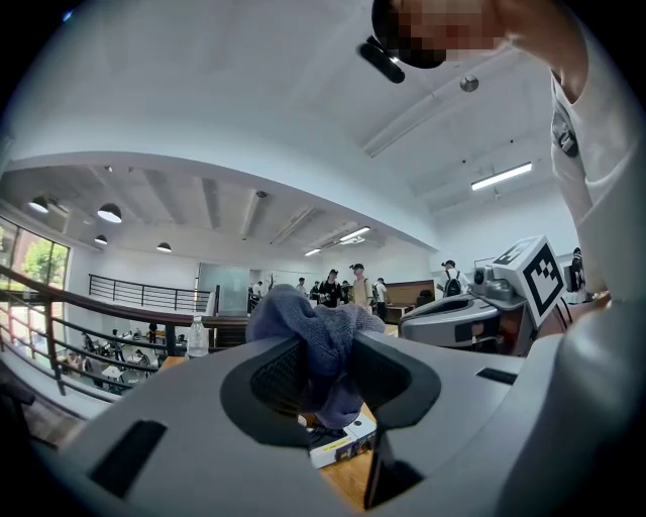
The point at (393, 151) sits 7.3 ft from the camera.
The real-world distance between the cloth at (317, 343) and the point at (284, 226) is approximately 18.6 ft.
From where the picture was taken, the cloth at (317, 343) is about 0.3 ft away.
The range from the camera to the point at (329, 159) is 5.6 ft.
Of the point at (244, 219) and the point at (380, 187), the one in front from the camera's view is the point at (380, 187).
